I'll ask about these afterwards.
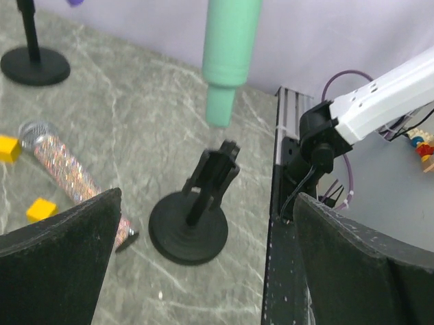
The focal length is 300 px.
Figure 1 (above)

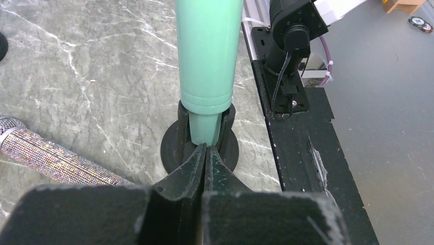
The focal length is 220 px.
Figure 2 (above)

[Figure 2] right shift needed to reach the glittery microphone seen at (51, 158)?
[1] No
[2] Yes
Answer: [1] No
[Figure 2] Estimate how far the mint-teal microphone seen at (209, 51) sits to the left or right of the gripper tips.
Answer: right by 0.2 cm
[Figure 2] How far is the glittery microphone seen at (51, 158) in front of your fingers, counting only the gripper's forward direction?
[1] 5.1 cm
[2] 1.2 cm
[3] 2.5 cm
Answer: [1] 5.1 cm
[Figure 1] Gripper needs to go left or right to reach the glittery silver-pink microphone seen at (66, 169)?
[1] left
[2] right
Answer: [1] left
